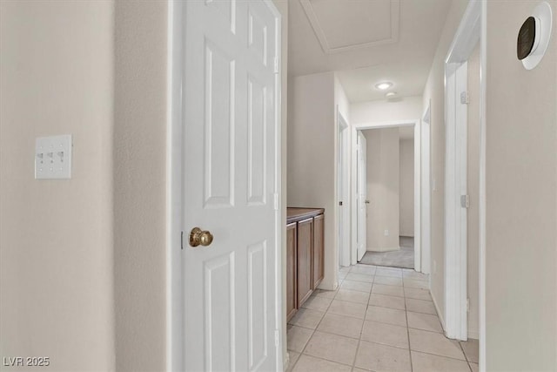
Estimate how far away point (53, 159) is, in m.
0.739
